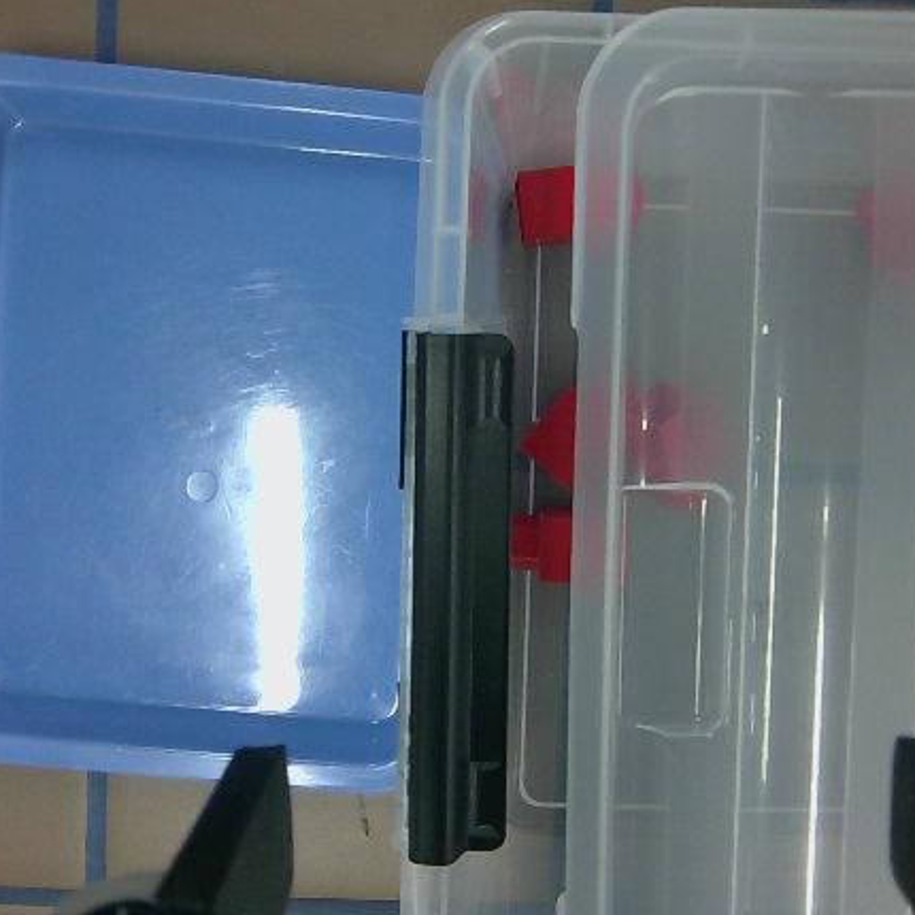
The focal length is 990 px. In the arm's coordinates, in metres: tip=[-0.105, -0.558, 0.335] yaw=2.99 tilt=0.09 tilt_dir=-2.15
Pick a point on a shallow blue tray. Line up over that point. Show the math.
Shallow blue tray: at (164, 292)
Where the gripper would land: (515, 503)
Offset right in the picture ≈ -0.169 m
Offset up in the picture ≈ 0.107 m
Picture right, in the arm's axes = (cos(yaw), sin(yaw)) = (cos(2.99), sin(2.99)) = (-0.989, 0.151)
Picture up, in the arm's axes = (-sin(yaw), cos(yaw)) = (-0.151, -0.989)
Move = offset right * picture right + offset up * picture up = -0.169 * (-0.989, 0.151) + 0.107 * (-0.151, -0.989) = (0.151, -0.131) m
Target = tip + move = (-0.105, -0.558) + (0.151, -0.131) = (0.046, -0.689) m
Distance to move = sqrt(0.151^2 + (-0.131)^2) = 0.200 m
Lined up already (within 0.02 m)? 0.200 >= 0.02, so no
